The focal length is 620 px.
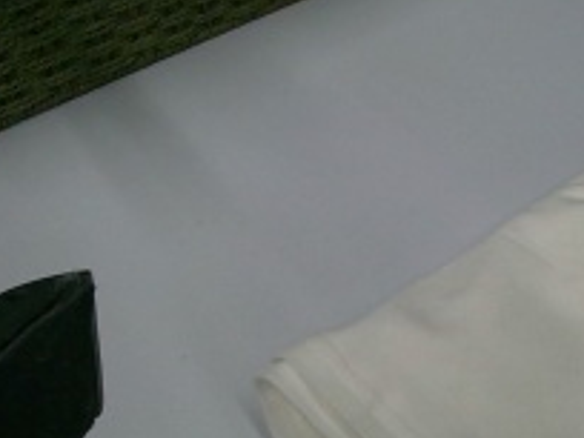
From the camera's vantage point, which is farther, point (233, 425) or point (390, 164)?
point (390, 164)

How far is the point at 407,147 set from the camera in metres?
0.327

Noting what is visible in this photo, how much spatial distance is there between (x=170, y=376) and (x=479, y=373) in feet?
0.405

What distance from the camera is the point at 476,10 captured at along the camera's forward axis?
0.406m

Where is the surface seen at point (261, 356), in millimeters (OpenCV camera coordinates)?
(-12, 57, 256)

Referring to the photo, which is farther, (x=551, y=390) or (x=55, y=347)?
(x=551, y=390)

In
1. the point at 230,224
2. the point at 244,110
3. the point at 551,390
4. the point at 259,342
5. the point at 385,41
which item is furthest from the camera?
the point at 385,41

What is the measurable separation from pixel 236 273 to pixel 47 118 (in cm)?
17.2

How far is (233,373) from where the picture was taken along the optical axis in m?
0.253

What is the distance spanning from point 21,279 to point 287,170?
0.454ft

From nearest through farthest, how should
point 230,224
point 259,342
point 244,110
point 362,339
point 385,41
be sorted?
1. point 362,339
2. point 259,342
3. point 230,224
4. point 244,110
5. point 385,41

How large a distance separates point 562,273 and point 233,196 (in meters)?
0.162

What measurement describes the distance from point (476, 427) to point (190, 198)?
0.184 metres

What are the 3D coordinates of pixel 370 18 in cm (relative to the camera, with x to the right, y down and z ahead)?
(5.2, -13.1, 41.1)

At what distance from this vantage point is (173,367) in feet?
0.845

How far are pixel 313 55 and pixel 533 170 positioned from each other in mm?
157

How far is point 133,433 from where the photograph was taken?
24.1 centimetres

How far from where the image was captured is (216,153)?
34.2 centimetres

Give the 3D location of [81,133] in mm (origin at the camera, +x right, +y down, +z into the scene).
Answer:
(-119, -49, 366)

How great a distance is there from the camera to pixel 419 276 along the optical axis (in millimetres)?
271

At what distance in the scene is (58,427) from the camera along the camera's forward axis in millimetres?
74

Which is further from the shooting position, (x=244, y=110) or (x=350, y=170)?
(x=244, y=110)

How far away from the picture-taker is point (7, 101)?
36.5cm
